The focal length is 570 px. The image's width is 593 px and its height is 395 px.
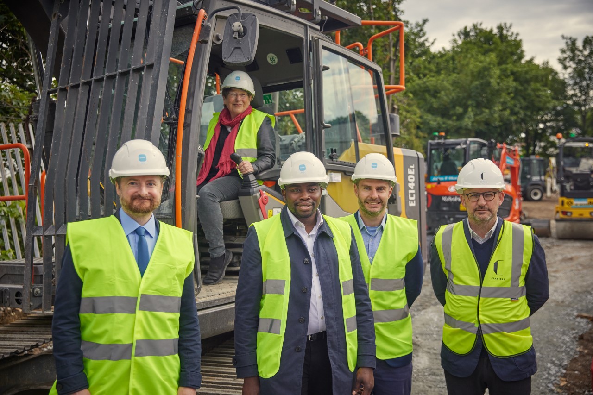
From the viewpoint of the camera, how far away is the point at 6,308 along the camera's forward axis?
362 centimetres

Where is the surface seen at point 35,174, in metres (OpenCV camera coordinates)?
(-1.57, -0.14, 3.40)

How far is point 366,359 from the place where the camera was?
269 cm

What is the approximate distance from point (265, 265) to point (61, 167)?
1539 millimetres

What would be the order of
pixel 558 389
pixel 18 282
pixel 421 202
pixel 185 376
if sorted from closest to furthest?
pixel 185 376 → pixel 18 282 → pixel 558 389 → pixel 421 202

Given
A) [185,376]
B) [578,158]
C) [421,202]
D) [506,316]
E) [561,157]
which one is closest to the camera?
[185,376]

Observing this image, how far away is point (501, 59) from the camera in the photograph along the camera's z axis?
4069cm

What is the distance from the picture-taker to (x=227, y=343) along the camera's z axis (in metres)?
3.99

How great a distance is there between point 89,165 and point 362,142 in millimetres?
2582

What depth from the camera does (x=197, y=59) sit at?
139 inches

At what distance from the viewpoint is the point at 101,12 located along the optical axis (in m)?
3.65

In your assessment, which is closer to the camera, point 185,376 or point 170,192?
point 185,376

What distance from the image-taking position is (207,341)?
3.90 metres

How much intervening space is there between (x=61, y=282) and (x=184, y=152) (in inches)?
55.9

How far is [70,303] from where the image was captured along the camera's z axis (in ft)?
7.11

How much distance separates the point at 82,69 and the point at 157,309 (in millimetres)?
1914

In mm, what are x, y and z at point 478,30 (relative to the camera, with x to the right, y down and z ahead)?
(13892, -12745, 43094)

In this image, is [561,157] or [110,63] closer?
[110,63]

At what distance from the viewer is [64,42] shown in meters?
3.84

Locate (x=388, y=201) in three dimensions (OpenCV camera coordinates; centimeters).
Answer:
(87, 4, 535)

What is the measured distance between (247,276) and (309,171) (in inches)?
23.2

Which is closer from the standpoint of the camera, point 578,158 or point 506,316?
point 506,316

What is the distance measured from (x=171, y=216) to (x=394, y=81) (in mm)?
10646
